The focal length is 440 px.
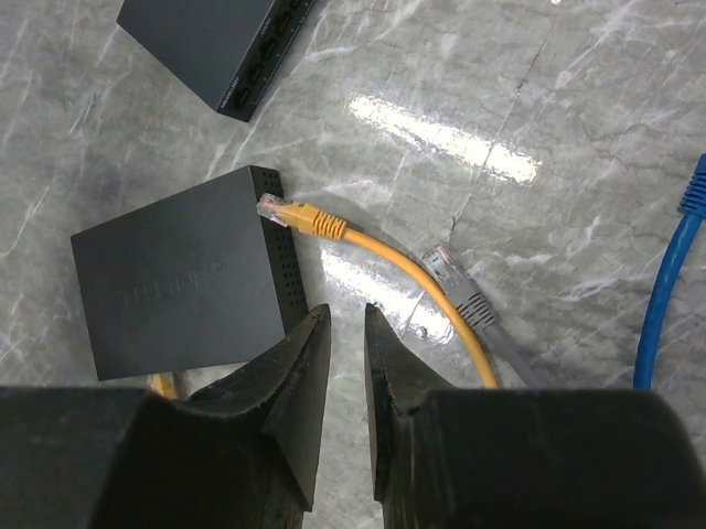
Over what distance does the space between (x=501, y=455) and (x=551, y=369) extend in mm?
176

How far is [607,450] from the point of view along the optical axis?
0.102 feet

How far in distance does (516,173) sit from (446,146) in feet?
0.113

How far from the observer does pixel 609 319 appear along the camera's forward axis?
17.7cm

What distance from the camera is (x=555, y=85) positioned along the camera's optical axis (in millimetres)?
180

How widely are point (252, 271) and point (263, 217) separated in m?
0.028

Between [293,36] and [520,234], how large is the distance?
0.512 ft

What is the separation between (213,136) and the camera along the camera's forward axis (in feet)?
0.855

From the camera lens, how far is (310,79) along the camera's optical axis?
229 millimetres

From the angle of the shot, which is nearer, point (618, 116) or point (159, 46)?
point (618, 116)

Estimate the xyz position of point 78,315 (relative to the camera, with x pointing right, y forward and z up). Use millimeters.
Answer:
(-217, 331, -41)

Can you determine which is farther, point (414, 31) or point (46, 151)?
point (46, 151)

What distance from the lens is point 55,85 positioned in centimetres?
32.4

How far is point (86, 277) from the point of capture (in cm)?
28.2

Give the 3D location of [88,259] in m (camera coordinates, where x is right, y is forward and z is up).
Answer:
(-0.177, 0.280, 0.002)

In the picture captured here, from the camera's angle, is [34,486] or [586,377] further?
[586,377]

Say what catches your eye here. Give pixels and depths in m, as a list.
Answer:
- switch (177, 289): 0.246 m

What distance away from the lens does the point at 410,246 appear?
0.694ft
